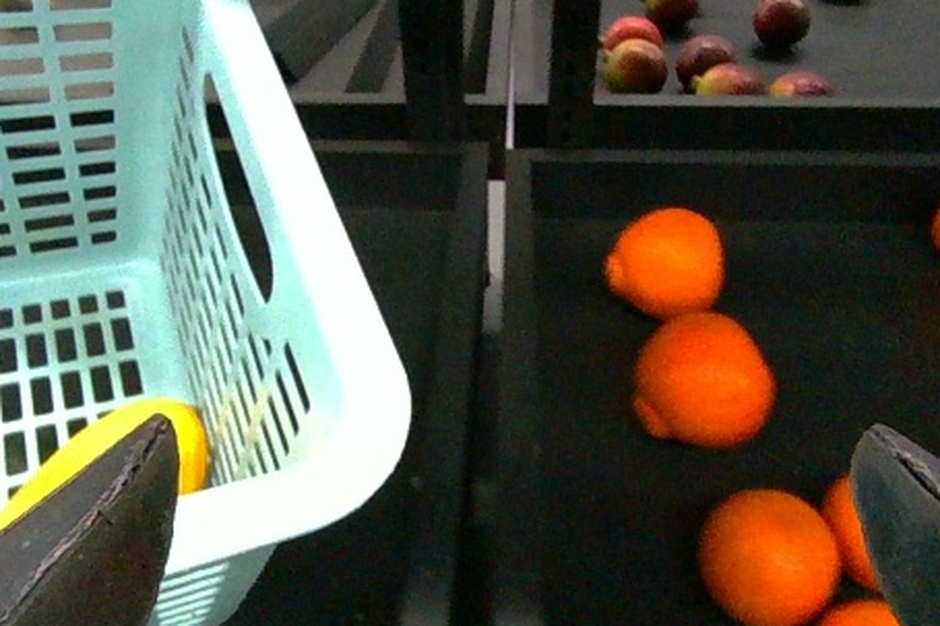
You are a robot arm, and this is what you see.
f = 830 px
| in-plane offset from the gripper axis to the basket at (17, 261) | Left by 23.3 cm, down by 14.2 cm. |
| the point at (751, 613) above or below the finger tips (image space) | Below. |
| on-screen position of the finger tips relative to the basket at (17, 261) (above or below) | Below. |
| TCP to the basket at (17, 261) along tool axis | 29.4 cm. |
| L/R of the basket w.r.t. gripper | Left. |
